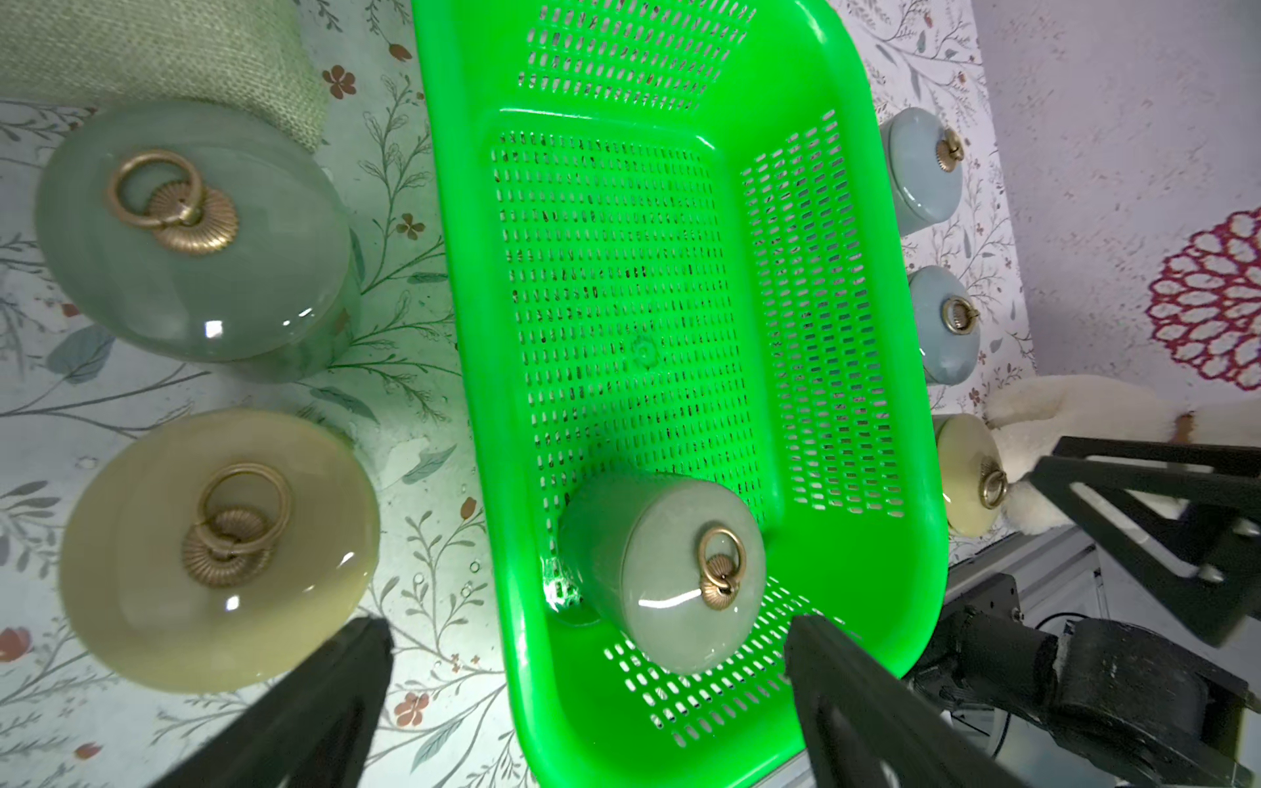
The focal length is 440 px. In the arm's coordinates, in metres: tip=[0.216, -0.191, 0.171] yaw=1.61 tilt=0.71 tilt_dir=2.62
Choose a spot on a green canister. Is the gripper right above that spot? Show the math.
Green canister: at (190, 233)
Going straight down, the gripper lands at: (526, 564)
Offset right in the picture ≈ -0.099 m
Offset up in the picture ≈ 0.098 m
Picture right, in the arm's axes = (cos(yaw), sin(yaw)) = (cos(1.61), sin(1.61)) = (-0.039, 0.999)
Picture up, in the arm's axes = (-sin(yaw), cos(yaw)) = (-0.999, -0.039)
Move = offset right × picture right + offset up × picture up = -0.099 × (-0.039, 0.999) + 0.098 × (-0.999, -0.039) = (-0.094, -0.103) m
Target = tip + move = (0.216, -0.191) + (-0.094, -0.103) = (0.122, -0.294) m
Distance to move = √((-0.094)² + (-0.103)²) = 0.139 m
Lined up (within 0.02 m)? 0.139 ≥ 0.02, so no
